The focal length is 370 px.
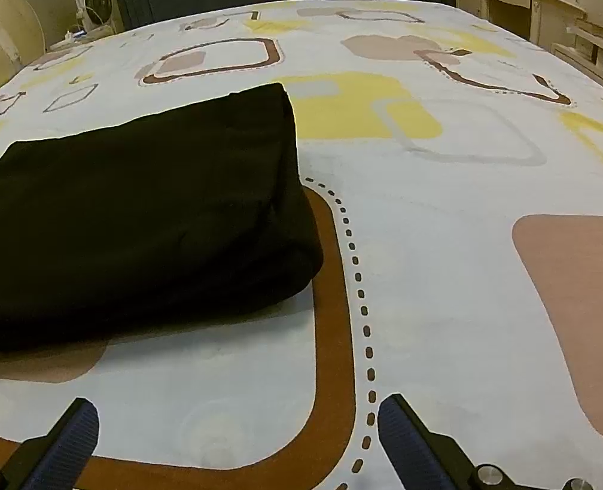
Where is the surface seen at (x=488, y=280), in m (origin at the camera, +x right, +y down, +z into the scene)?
(0.119, 0.018, 0.212)

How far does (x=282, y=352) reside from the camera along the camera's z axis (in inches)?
7.14

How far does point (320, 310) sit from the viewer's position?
0.657 ft

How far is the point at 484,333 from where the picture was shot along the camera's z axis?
184 millimetres

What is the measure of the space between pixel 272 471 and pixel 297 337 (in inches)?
2.80

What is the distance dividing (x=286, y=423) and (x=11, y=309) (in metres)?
0.163

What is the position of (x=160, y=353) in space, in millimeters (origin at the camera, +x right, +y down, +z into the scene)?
(-75, 57, 181)

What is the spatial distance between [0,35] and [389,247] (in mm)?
1813

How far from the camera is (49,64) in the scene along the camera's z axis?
110.2 cm

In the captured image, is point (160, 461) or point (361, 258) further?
point (361, 258)

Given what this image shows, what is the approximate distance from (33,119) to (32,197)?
504mm

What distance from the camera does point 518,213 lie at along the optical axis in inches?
10.15

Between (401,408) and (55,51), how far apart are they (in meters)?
2.059

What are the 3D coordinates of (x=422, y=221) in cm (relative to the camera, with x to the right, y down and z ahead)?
(8.5, -1.8, 25.2)

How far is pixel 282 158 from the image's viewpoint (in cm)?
21.8

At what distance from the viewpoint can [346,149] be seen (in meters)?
0.324

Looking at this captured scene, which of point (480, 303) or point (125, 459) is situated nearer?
point (125, 459)

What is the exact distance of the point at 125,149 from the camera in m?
0.246

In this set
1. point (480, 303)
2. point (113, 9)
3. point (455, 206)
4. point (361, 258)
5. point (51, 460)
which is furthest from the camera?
point (113, 9)

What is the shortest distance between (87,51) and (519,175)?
145.8 cm

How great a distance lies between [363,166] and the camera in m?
0.303

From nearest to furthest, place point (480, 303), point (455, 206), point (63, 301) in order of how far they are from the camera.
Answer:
1. point (63, 301)
2. point (480, 303)
3. point (455, 206)

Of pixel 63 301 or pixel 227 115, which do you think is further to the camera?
pixel 227 115
